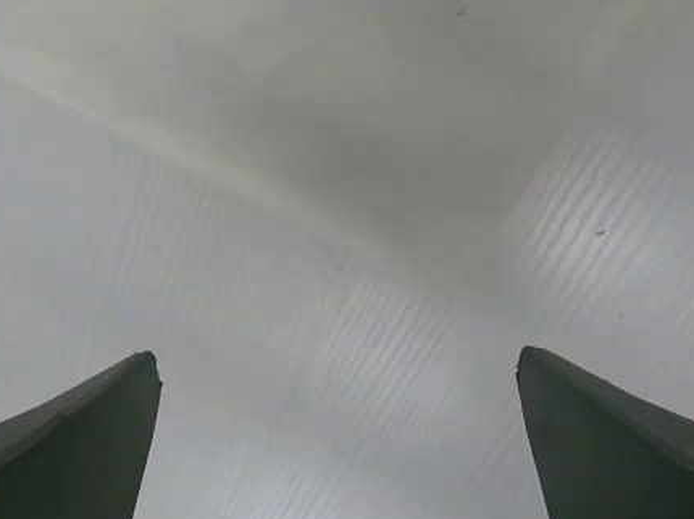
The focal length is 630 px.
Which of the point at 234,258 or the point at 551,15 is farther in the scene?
the point at 234,258

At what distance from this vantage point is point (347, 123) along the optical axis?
0.26 meters

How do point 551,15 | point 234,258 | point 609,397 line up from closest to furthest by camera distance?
point 609,397 < point 551,15 < point 234,258

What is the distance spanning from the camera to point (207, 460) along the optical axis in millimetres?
313

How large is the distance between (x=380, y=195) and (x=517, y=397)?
10.8cm

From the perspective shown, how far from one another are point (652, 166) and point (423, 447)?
156mm

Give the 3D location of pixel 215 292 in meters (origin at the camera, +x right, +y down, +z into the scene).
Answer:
(-0.061, 0.015, 0.292)

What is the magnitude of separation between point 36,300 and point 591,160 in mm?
263

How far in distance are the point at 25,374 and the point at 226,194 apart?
0.15 meters

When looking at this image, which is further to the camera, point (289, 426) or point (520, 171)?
point (289, 426)

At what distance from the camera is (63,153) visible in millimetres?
288

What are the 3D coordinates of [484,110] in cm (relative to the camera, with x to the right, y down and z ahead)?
(5.5, -6.0, 25.5)

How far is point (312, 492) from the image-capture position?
1.008ft

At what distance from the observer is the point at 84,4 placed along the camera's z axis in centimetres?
26.8

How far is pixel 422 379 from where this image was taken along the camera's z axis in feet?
0.93

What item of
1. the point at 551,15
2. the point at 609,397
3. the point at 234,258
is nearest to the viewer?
the point at 609,397

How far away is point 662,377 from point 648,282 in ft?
0.14

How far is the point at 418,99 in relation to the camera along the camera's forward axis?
10.15 inches

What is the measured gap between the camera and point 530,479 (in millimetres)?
286

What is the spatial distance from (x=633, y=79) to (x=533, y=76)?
3.8 centimetres

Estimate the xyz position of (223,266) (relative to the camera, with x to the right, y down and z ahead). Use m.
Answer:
(-0.057, 0.003, 0.288)

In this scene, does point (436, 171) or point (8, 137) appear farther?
point (8, 137)

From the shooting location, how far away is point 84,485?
0.346 ft
